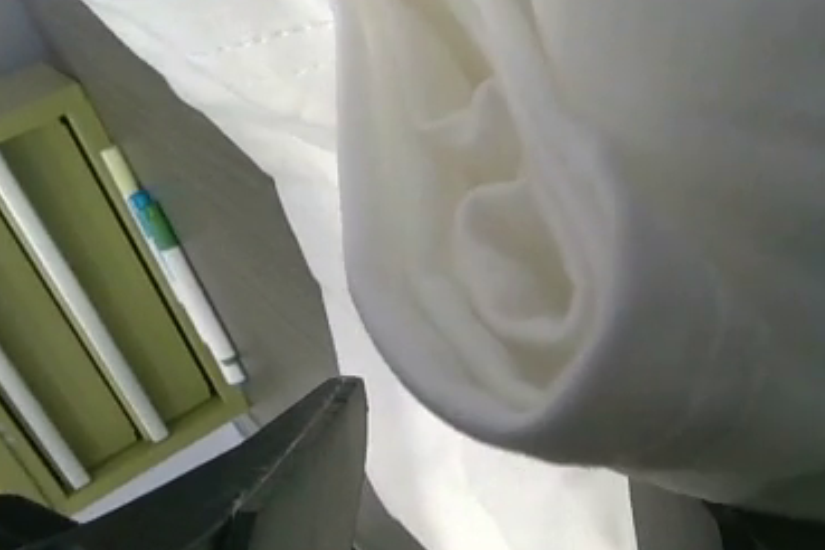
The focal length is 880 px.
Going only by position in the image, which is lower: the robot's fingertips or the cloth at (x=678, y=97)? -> the robot's fingertips
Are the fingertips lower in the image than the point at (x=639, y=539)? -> no
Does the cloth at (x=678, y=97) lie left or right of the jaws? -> right
